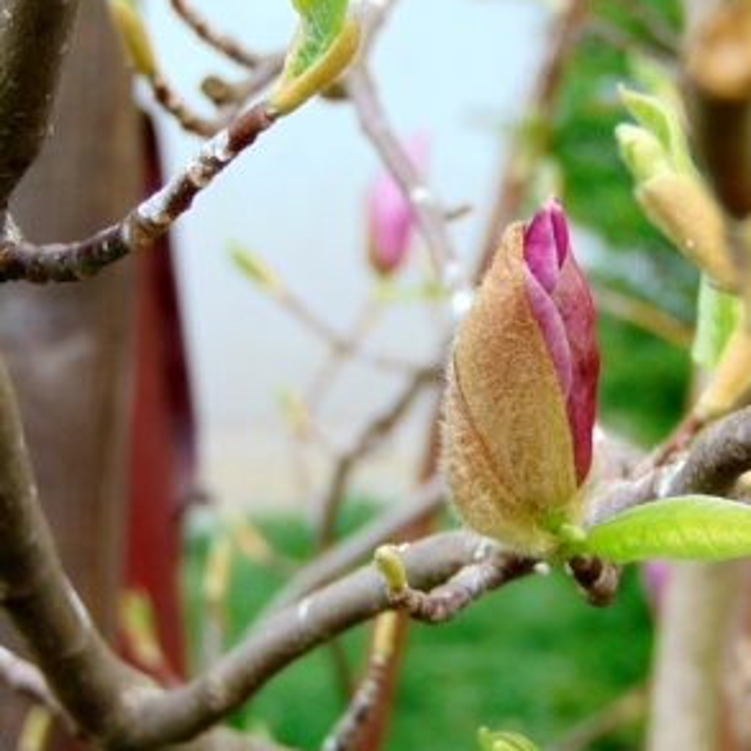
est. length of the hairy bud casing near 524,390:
54 mm
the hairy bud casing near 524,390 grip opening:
22 mm
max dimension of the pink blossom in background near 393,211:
54 mm
